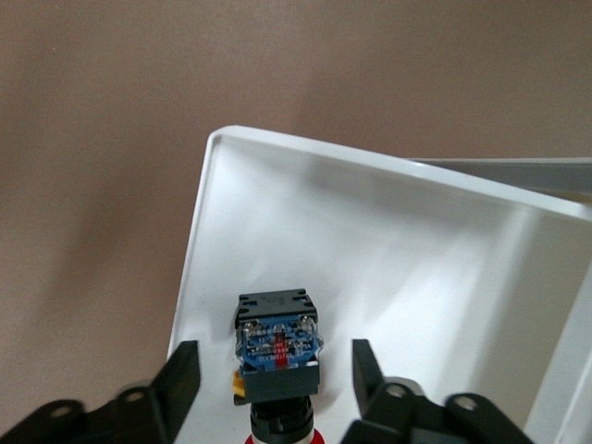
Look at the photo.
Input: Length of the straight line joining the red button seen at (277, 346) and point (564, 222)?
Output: 5.0 inches
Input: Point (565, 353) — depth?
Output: 5.3 inches
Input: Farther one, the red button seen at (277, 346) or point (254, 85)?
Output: point (254, 85)
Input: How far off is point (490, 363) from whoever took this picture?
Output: 6.9 inches
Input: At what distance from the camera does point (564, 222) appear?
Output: 5.7 inches
